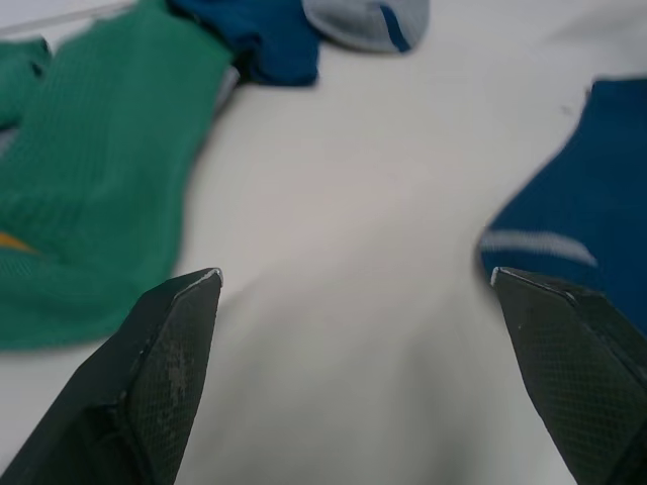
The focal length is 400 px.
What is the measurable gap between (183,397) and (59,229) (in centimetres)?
9.2

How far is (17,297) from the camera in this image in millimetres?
115

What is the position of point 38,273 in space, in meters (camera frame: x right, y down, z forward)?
(-0.085, 0.009, 0.117)

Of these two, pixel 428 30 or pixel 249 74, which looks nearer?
pixel 249 74

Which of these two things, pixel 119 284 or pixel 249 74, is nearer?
pixel 119 284

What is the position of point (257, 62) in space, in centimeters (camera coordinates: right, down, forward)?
(-3.5, -9.2, 20.3)

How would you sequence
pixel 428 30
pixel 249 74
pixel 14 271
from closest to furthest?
pixel 14 271, pixel 249 74, pixel 428 30

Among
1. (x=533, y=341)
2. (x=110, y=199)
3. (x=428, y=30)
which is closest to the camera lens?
(x=533, y=341)

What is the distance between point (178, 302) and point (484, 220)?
0.451ft

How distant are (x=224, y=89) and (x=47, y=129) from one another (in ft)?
0.247

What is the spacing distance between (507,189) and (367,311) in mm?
94

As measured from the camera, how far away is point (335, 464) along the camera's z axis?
0.367ft

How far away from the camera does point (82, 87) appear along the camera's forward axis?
0.164 m

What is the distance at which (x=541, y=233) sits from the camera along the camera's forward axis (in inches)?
6.25

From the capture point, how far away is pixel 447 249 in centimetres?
16.1

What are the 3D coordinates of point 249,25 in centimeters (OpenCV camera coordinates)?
(-3.6, -10.3, 18.9)

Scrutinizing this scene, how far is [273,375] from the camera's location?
0.124 metres

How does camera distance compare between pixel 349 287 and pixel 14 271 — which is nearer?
pixel 14 271

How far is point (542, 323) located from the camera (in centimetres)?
8.0

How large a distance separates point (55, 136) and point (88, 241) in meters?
0.054

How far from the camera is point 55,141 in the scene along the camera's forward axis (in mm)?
154

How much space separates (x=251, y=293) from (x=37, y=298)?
0.210 ft

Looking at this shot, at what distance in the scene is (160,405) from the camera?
0.064 metres
